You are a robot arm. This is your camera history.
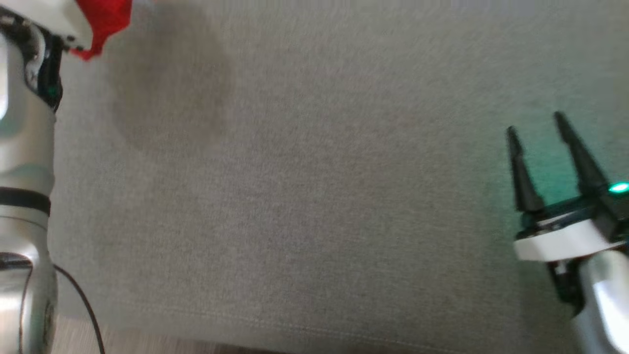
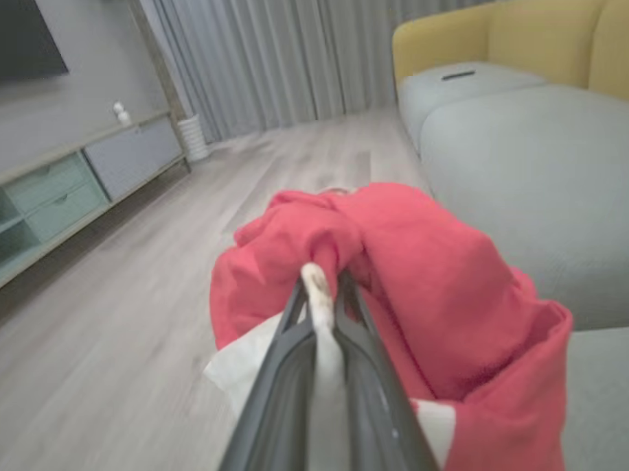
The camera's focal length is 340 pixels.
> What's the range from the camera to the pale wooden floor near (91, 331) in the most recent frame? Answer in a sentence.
Seen from the camera, the pale wooden floor near (91, 331) in the most recent frame lies at a depth of 46.2 inches.
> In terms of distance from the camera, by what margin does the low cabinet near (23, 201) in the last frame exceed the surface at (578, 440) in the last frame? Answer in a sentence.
Along the viewing axis, the low cabinet near (23, 201) in the last frame lies beyond the surface at (578, 440) in the last frame by 49.7 inches.
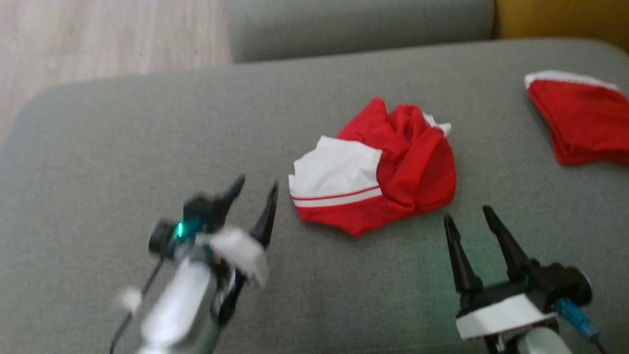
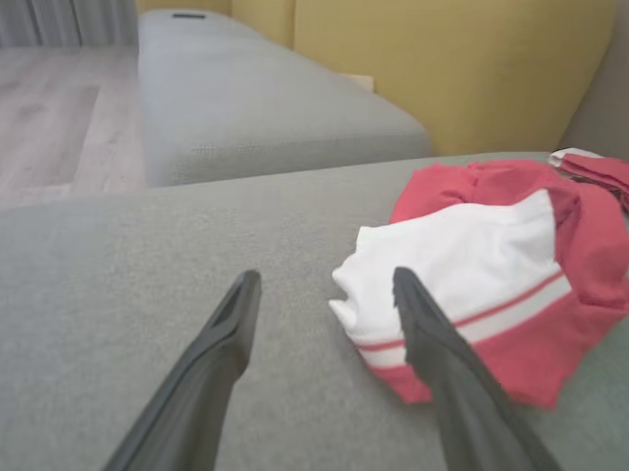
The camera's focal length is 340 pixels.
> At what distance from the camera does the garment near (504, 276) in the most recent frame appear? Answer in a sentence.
The range from the camera to the garment near (504, 276) in the most recent frame is 7.0 inches.
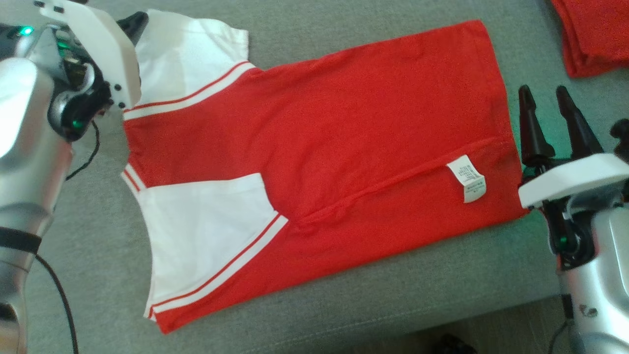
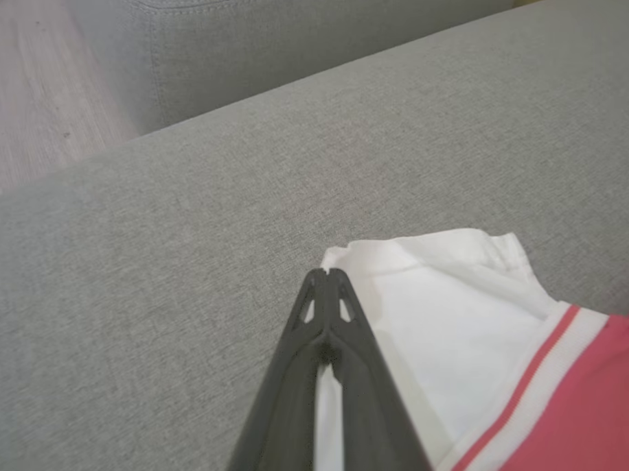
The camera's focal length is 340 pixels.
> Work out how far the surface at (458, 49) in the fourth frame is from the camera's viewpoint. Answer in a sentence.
The surface at (458, 49) in the fourth frame has a depth from the camera of 26.9 inches.
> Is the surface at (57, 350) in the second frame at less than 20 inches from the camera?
no
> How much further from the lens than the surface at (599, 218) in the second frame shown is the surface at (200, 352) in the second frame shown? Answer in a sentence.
The range offset of the surface at (200, 352) in the second frame shown beyond the surface at (599, 218) in the second frame shown is 18.7 inches.
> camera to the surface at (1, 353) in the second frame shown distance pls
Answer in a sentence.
Judging by eye, the surface at (1, 353) in the second frame shown is 46.5 inches from the camera.
